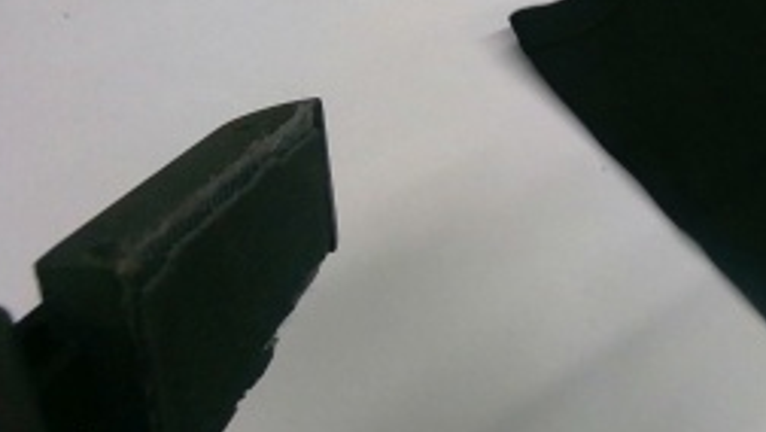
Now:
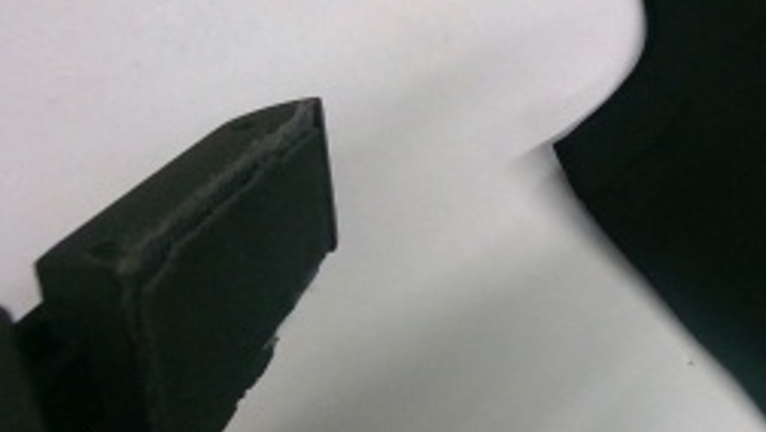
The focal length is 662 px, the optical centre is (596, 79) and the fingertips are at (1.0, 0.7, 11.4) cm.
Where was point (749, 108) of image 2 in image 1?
[673, 12]
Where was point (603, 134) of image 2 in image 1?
[552, 18]
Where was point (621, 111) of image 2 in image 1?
[569, 7]
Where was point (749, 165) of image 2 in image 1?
[668, 47]
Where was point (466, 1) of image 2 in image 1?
out of view
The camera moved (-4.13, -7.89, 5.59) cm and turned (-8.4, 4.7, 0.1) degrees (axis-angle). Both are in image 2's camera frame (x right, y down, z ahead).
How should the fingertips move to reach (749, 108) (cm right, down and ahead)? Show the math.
Same point in image 1: (673, 12)
Lens distortion: small
With the camera's turn undone = (673, 12) rotated by (8.4, -4.7, -0.1) degrees = (619, -88)
Disparity in y = -88 - 108 = -196 px
Pixels from centre = -88 - 79 = -167 px
Depth = (focal length × move down - pixels from centre × move ahead) / disparity = (662 × (-7.89) - (-167) × 5.59) / (-196) = (-5223.18 - (-933.53)) / (-196) = -4289.65 / (-196) = 21.9 cm
Right of the camera = (x - centre x) × depth / focal length = (749 - 596) × 21.9 / 662 = 5.1 cm
Down from the camera = (y - centre y) × depth / focal length = (108 - 79) × 21.9 / 662 = 1.0 cm
Offset = (right, down, depth) - fingertips = (5.1, 1.0, 21.9) - (1.0, 0.7, 11.4) = (4.1, 0.3, 10.5) cm
Between the fingers? no
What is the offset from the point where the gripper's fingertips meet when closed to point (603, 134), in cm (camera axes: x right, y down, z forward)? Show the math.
Same point in image 1: (552, 18)
Lens distortion: small
With the camera's turn undone = (552, 18) rotated by (8.4, -4.7, -0.1) degrees = (495, -83)
Disparity in y = -83 - 134 = -217 px
Pixels from centre = -83 - 79 = -162 px
Depth = (focal length × move down - pixels from centre × move ahead) / disparity = (662 × (-7.89) - (-162) × 5.59) / (-217) = (-5223.18 - (-905.58)) / (-217) = -4317.6 / (-217) = 19.9 cm
Right of the camera = (x - centre x) × depth / focal length = (603 - 596) × 19.9 / 662 = 0.2 cm
Down from the camera = (y - centre y) × depth / focal length = (134 - 79) × 19.9 / 662 = 1.7 cm
Offset = (right, down, depth) - fingertips = (0.2, 1.7, 19.9) - (1.0, 0.7, 11.4) = (-0.8, 1.0, 8.5) cm
Between the fingers? no
